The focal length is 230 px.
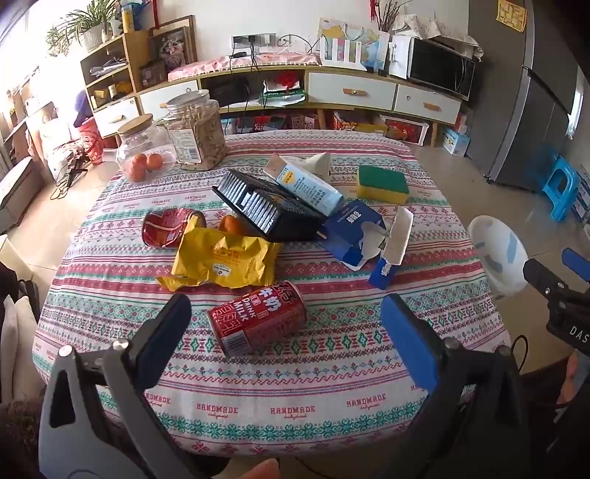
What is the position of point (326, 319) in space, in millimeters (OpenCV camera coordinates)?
(45, 94, 230)

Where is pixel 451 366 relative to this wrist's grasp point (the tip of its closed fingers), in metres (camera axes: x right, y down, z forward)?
(0.055, 0.010, -0.081)

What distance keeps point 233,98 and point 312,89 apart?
411 millimetres

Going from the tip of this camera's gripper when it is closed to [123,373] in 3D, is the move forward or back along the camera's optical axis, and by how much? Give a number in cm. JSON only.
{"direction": "back", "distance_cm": 8.2}

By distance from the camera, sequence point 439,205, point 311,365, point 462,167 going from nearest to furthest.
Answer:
point 311,365 < point 439,205 < point 462,167

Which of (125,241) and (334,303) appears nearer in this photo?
(334,303)

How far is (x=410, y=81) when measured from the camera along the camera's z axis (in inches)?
35.48

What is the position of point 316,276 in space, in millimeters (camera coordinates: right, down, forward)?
(38, 53, 268)

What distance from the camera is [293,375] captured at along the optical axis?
0.621ft

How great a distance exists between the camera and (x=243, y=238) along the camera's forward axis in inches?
10.14

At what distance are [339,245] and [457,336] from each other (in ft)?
0.65

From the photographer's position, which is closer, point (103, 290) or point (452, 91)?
point (103, 290)

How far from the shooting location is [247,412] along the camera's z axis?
0.16 metres

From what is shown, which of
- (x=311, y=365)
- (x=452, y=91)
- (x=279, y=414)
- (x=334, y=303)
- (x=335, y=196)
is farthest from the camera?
(x=452, y=91)

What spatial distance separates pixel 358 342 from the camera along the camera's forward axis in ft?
0.69

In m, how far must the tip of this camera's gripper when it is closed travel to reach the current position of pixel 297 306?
0.07

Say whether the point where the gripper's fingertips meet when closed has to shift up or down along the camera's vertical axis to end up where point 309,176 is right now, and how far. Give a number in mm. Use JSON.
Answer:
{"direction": "up", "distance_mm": 110}

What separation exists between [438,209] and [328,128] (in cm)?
99.4

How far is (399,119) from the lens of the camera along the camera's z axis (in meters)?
1.10

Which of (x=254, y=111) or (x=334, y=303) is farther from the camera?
(x=254, y=111)

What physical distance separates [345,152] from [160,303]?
0.44 metres

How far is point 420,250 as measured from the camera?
0.937 ft

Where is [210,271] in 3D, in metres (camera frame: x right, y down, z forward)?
(-0.086, 0.045, 0.248)

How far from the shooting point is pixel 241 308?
0.618 feet

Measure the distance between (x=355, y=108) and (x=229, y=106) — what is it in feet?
2.18

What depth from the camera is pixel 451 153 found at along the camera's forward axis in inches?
45.71

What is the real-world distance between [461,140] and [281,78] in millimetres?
1210
